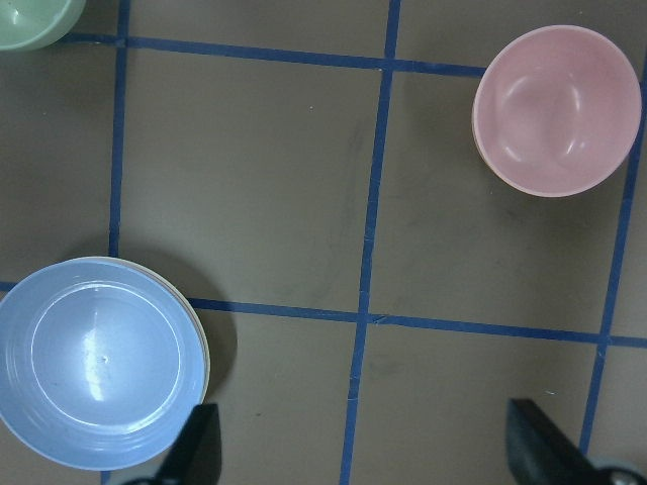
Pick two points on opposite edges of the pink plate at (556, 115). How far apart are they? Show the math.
Real span ≈ 13.6 cm
Edge pixels: (518, 188), (596, 32)
Span in the image = √((596 − 518)² + (188 − 32)²) = 174 px
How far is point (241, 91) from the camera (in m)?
0.435
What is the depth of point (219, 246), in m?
0.454
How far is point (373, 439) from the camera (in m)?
0.476
